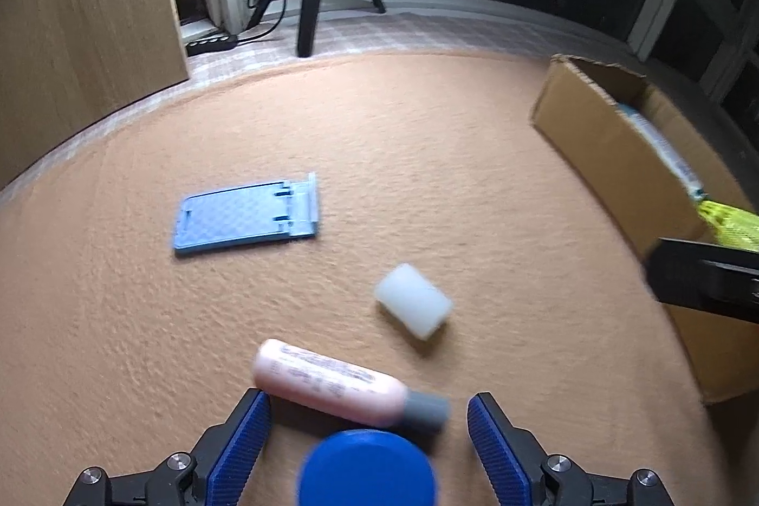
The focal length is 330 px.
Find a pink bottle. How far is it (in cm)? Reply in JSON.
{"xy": [325, 377], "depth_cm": 11.5}
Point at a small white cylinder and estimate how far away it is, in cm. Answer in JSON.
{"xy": [414, 301], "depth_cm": 13.5}
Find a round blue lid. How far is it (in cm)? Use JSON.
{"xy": [367, 493], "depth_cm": 10.1}
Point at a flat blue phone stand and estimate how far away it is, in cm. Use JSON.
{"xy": [249, 214], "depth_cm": 16.0}
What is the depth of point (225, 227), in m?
0.156
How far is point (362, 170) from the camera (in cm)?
18.1
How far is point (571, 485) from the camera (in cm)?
6.1
